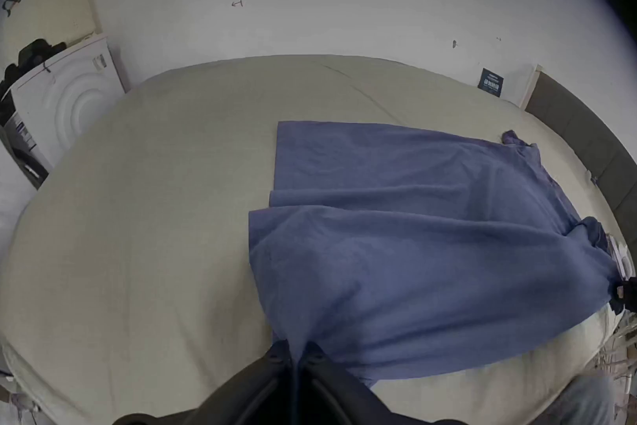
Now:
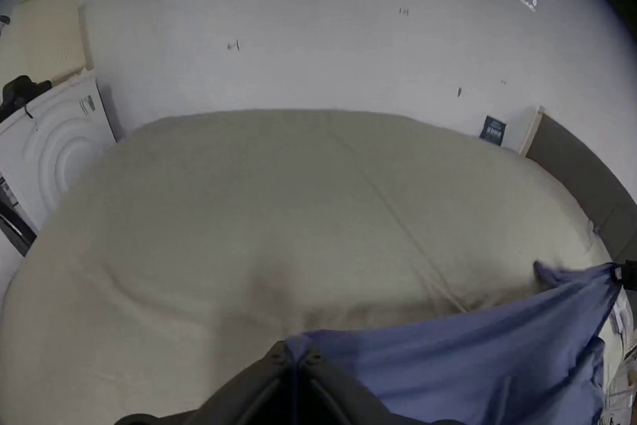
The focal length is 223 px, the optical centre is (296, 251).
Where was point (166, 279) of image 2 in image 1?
[183, 146]
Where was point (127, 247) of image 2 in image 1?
[148, 138]
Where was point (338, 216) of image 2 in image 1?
[332, 106]
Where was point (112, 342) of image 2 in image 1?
[128, 194]
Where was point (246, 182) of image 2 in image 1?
[253, 92]
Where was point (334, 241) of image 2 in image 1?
[328, 117]
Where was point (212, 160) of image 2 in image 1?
[222, 84]
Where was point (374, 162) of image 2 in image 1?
[366, 83]
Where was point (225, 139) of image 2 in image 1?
[233, 73]
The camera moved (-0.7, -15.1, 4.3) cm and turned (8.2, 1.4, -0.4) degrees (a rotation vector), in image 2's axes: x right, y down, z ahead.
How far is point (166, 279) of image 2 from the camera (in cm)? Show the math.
Same point in image 1: (183, 146)
Lens distortion: too large to triangulate
Depth by eye ~ 25.0 cm
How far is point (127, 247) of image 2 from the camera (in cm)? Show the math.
Same point in image 1: (148, 138)
Lens distortion: too large to triangulate
Depth by eye ~ 28.2 cm
